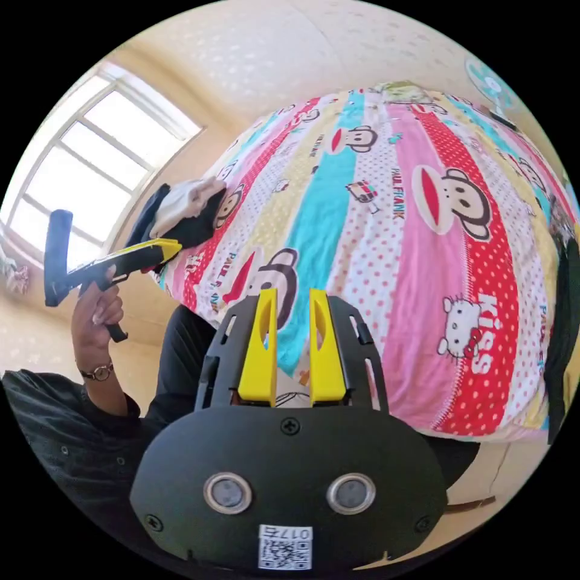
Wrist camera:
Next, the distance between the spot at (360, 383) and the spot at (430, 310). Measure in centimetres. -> 20.6
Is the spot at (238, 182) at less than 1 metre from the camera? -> Yes
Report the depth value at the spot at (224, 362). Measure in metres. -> 0.070
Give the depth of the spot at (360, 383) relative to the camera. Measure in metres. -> 0.061
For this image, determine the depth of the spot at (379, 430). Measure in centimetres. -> 4.0
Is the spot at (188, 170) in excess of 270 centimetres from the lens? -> No
